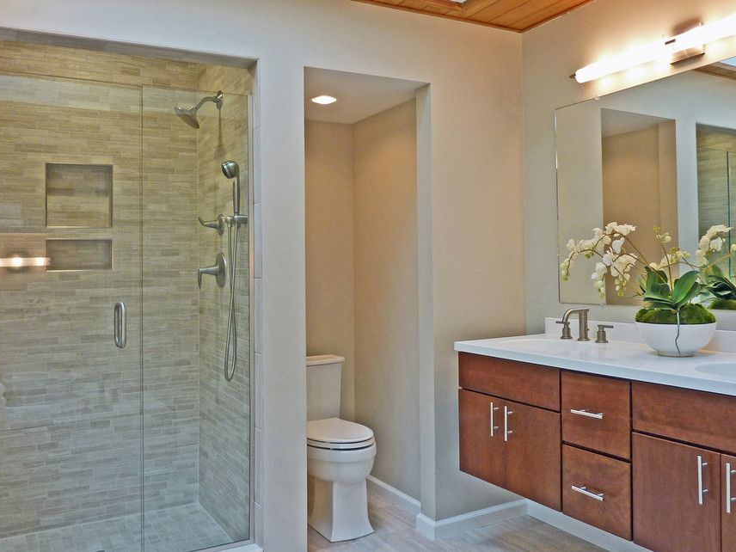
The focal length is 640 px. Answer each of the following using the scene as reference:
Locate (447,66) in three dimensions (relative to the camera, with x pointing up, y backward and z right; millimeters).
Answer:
(1004, -3077, 380)

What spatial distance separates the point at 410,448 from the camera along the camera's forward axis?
3.38 meters

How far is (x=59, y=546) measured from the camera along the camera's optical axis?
7.69 ft

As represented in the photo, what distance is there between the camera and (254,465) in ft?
8.74

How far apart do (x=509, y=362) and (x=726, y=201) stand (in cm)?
102

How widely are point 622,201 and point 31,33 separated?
8.02 feet

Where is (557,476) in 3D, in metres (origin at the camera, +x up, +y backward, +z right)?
(-0.76, -2.45, 0.72)

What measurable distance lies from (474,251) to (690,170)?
1.00 meters

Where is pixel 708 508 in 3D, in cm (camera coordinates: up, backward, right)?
(-69, -193, 101)

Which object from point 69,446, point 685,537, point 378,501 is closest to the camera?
point 685,537

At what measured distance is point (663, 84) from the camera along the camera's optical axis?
2.67 m

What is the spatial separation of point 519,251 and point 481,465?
43.8 inches

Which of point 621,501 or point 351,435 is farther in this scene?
point 351,435

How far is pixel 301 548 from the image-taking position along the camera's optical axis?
8.85 ft

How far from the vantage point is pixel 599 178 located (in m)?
2.94

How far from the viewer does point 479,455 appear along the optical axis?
2.82m

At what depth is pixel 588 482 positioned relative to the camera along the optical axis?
2314mm

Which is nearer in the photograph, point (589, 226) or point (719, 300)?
point (719, 300)

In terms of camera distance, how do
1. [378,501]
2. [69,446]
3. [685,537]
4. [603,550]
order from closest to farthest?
[685,537] → [69,446] → [603,550] → [378,501]

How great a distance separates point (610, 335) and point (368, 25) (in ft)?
5.76

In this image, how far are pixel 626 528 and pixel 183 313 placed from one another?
179 cm

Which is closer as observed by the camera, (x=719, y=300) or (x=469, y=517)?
(x=719, y=300)

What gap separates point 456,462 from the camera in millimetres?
3099
